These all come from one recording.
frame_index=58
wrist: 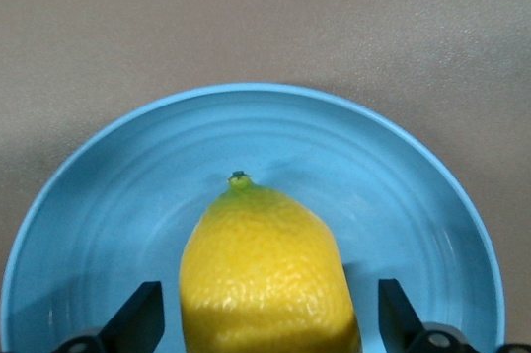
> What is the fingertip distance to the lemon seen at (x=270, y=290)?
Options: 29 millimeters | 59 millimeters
59 millimeters
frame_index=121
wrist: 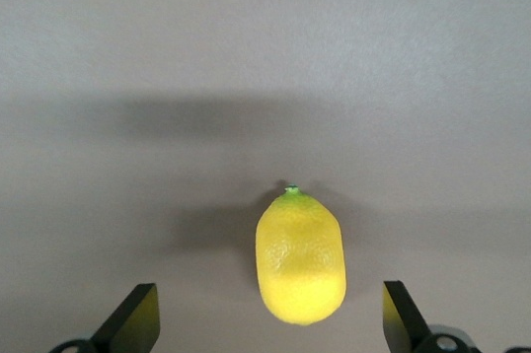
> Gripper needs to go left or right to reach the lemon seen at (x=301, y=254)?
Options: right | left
right
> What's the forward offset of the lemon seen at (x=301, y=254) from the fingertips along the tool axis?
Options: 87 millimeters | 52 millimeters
52 millimeters
